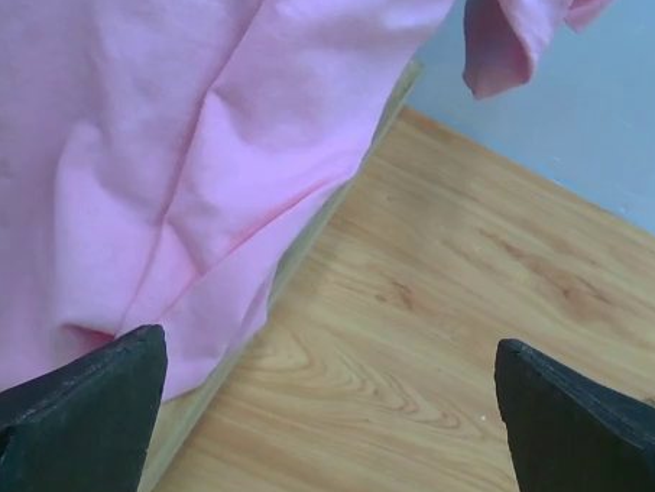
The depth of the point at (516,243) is 487 millimetres.
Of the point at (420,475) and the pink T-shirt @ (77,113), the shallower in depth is the pink T-shirt @ (77,113).
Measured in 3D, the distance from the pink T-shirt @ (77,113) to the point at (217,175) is 61 millimetres.
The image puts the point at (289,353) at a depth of 334 millimetres.
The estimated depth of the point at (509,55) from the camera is 269 millimetres.
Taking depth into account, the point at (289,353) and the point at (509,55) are 199 millimetres apart.
